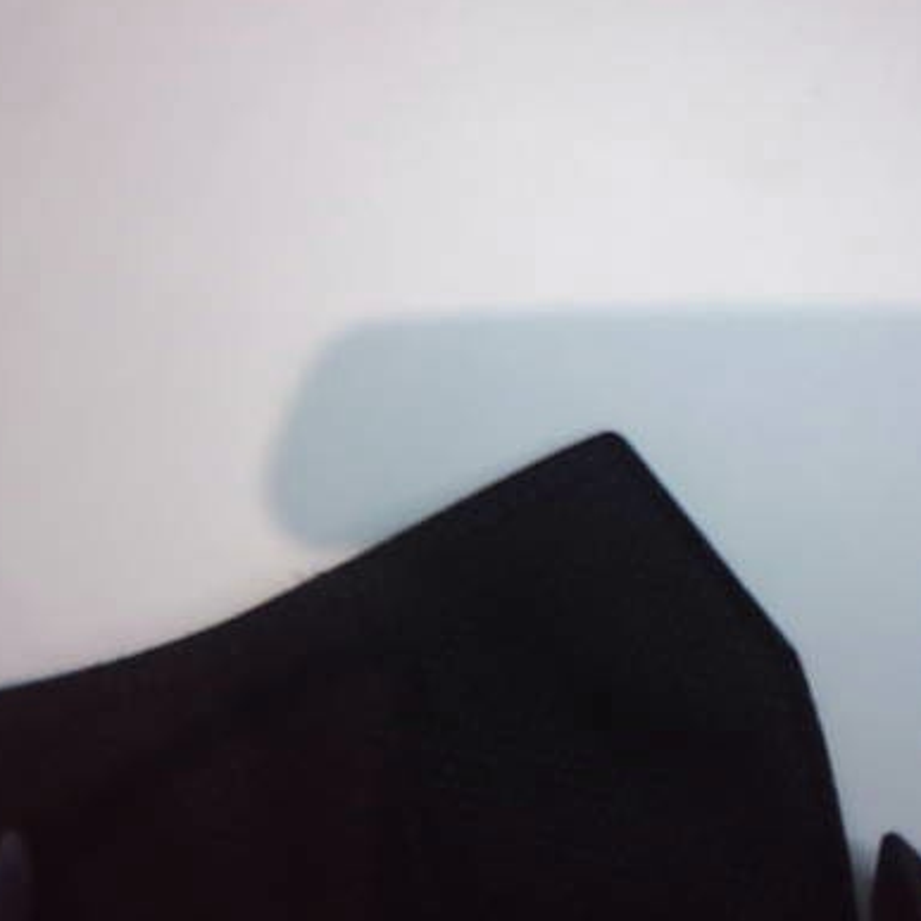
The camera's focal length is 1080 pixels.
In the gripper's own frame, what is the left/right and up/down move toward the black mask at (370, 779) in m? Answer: 0.008 m to the left; 0.002 m up
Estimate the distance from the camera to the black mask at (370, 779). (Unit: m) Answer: About 0.101 m
